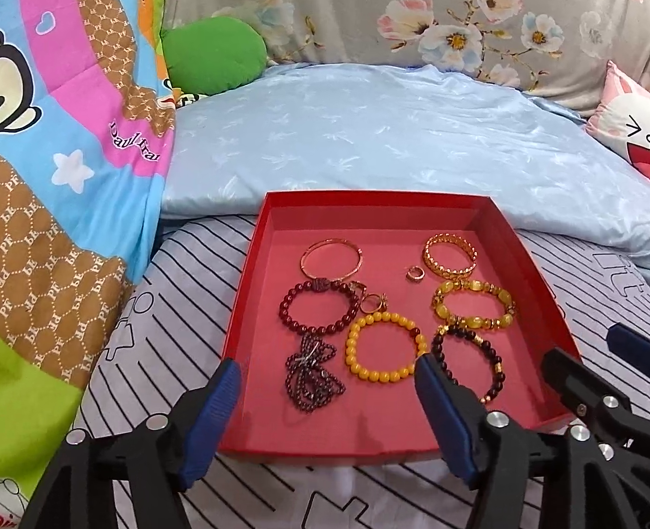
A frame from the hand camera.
> Say which is nearer to the lens: pixel (425, 269) or pixel (432, 116).
Pixel (425, 269).
> From where the camera stands, is pixel (156, 351) or the light blue quilt near (401, 133) closer?
Pixel (156, 351).
> Locate a green cushion with one point.
(212, 54)
